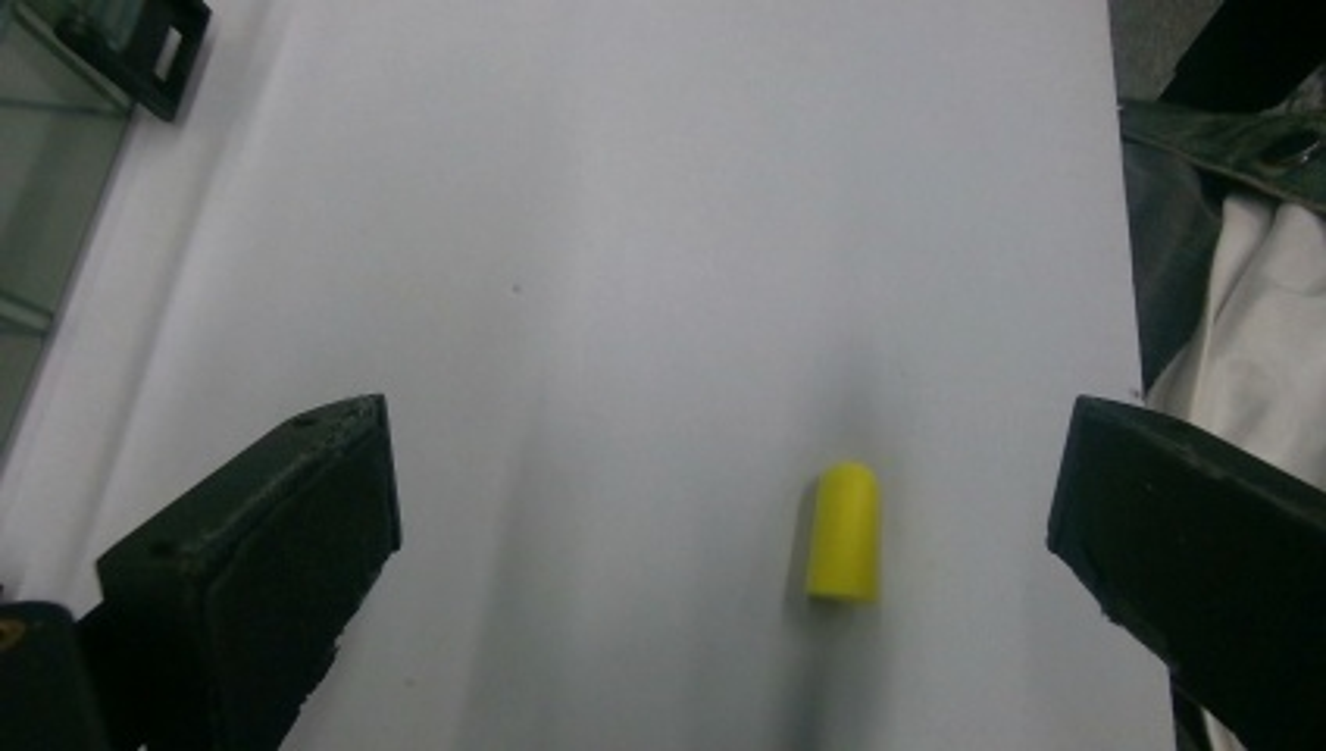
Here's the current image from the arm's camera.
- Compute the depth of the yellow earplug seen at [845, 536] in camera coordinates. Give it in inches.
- 5 in
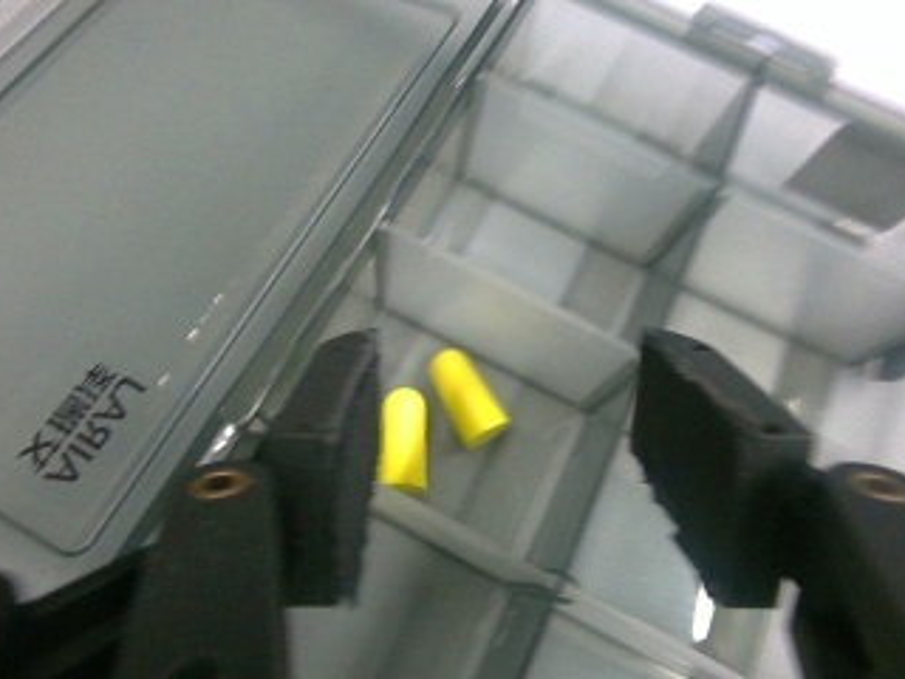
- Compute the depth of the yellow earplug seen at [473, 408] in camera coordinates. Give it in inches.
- 6 in
